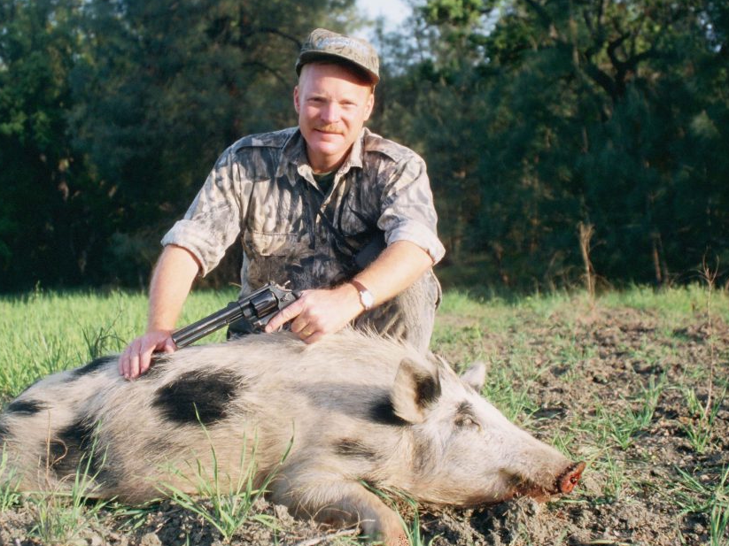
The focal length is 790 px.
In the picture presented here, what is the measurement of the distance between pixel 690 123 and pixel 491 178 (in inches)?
225

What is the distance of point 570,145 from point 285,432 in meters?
14.7

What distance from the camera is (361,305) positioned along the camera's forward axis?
9.12ft

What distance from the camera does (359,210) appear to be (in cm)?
358

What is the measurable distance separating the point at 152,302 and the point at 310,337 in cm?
69

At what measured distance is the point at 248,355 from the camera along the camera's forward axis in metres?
2.70

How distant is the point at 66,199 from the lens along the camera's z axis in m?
26.2

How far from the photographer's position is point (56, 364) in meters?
4.06

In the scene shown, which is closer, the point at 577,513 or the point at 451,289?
the point at 577,513

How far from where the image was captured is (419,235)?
3118 millimetres

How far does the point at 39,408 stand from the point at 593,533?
1.81m

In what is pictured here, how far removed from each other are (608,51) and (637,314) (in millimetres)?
12608

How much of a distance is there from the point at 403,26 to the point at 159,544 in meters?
26.6

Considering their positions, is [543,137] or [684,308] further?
[543,137]

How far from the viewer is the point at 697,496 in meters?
2.57

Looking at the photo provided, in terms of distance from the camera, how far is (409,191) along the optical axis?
3.43 m

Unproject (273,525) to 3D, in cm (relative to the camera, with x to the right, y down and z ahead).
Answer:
(-26, 71, 222)

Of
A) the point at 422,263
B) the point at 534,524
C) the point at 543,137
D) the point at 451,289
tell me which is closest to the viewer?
the point at 534,524

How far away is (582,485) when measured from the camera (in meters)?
2.67

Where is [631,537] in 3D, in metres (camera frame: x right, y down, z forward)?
(0.76, 0.76, 2.26)

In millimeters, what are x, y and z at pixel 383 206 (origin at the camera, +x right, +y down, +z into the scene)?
(85, -288, 3421)

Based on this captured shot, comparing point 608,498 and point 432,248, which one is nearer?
point 608,498

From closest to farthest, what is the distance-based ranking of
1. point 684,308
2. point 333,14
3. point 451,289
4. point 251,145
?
point 251,145 < point 684,308 < point 451,289 < point 333,14
